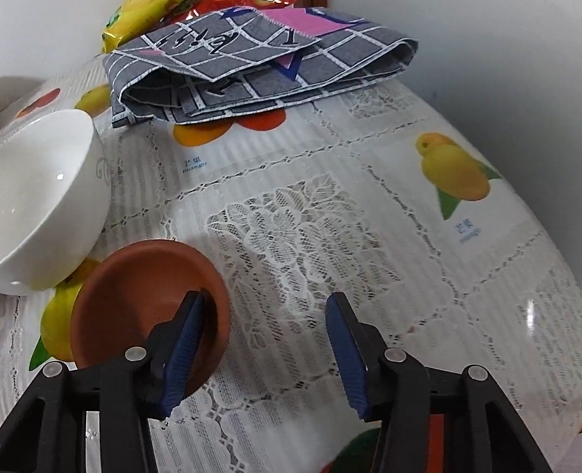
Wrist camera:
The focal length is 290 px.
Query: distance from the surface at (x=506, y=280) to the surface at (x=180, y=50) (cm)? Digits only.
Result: 31.1
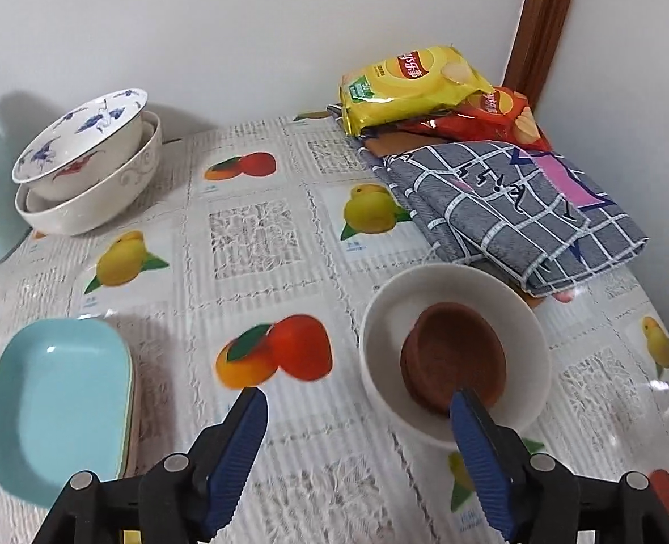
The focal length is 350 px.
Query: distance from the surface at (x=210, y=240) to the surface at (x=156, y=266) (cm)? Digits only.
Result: 5.5
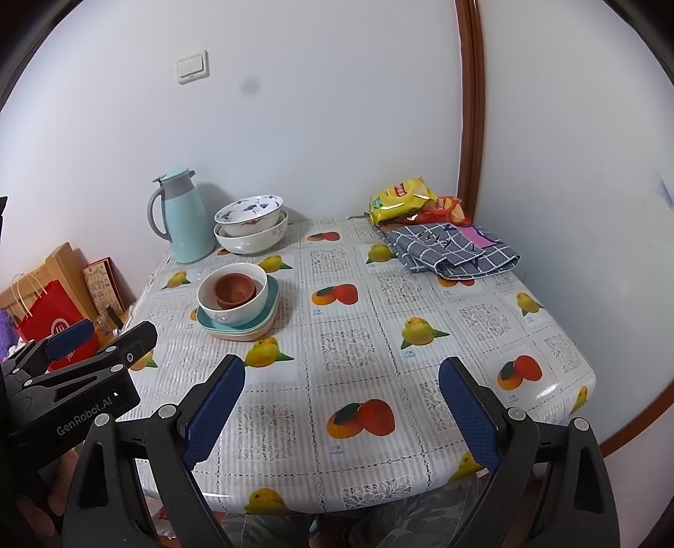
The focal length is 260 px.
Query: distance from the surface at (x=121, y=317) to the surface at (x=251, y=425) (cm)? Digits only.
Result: 79.6
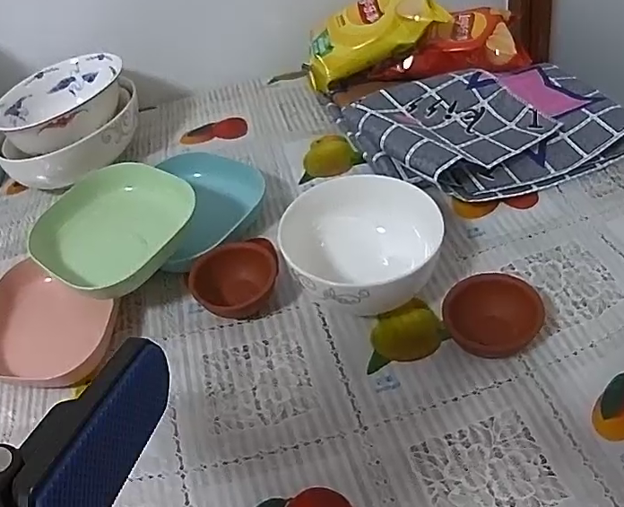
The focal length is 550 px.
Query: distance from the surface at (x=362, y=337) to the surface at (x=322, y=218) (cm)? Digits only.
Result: 10.5
